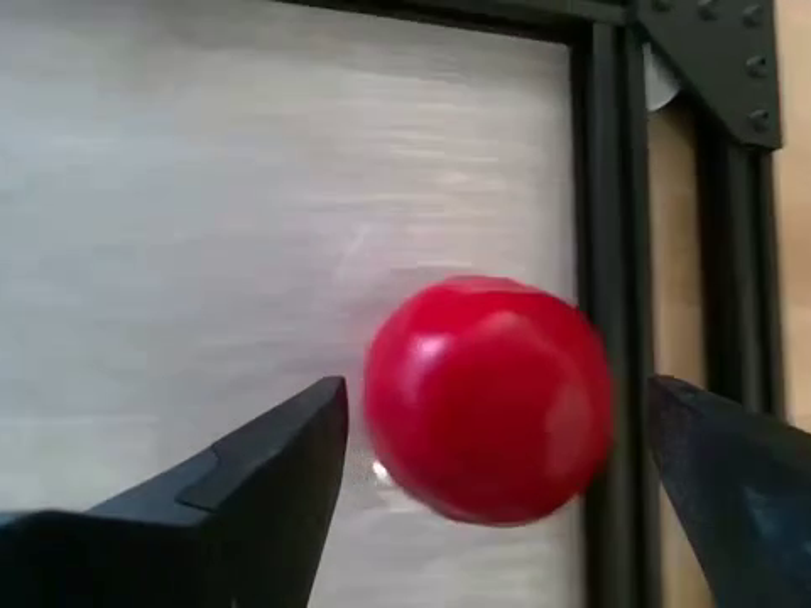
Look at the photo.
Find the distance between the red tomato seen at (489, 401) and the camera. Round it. Approximately 5 in
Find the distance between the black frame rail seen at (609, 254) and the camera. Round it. Approximately 8 in
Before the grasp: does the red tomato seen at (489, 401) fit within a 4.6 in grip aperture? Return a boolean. True
